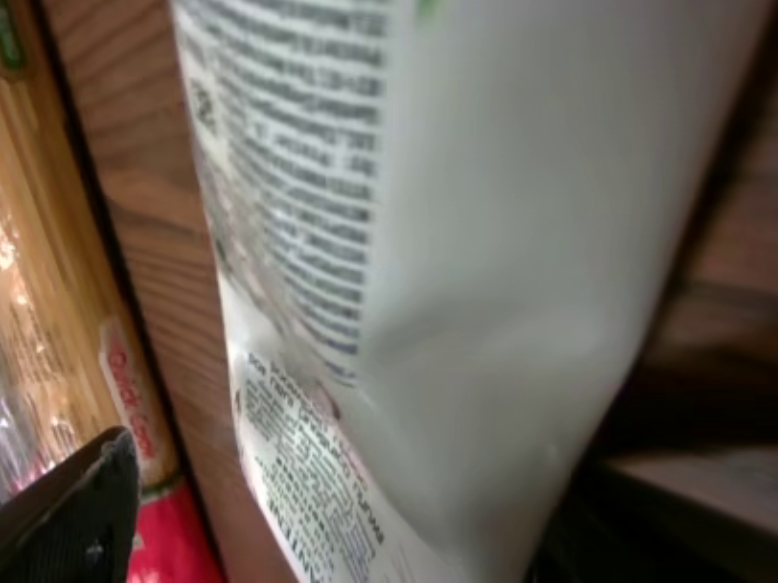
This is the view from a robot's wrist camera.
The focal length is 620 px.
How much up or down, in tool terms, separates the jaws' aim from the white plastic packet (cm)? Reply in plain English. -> The gripper's vertical error to the white plastic packet, expressed in its own frame, is 6.3 centimeters up.
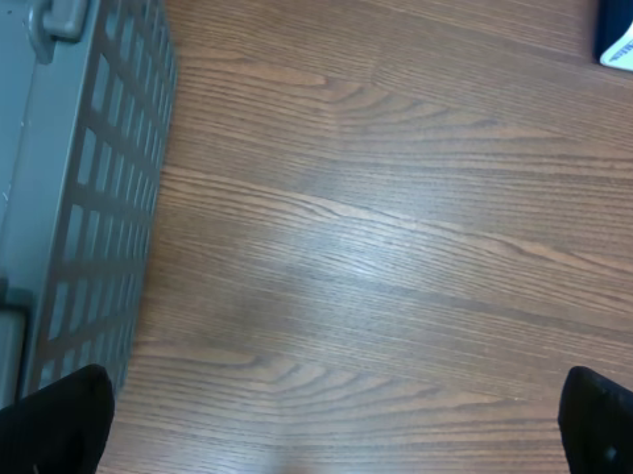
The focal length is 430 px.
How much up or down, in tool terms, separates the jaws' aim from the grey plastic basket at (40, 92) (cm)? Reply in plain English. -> The gripper's vertical error to the grey plastic basket, expressed in its own frame, is 5.0 centimeters up.
